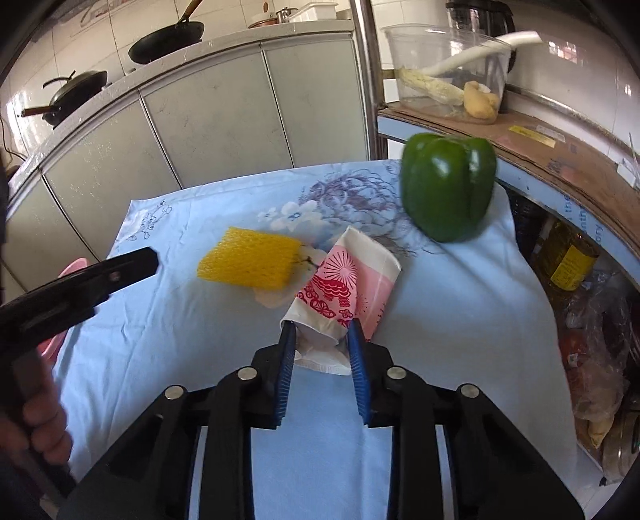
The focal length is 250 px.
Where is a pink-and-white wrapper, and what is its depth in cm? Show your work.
Location: (354, 280)
Edges: (306, 284), (376, 325)
Size in pixels = √((376 − 306)² + (325 − 284)²) = 81 px
True size ≈ 5.0 cm
Distance from the camera = focal length × true size ÷ size in pixels = 250 × 5.0 ÷ 81 = 15.4 cm
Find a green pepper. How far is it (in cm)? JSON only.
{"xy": [447, 176], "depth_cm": 14.4}
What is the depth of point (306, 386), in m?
0.14
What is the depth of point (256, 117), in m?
0.68
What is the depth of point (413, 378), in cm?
7.3
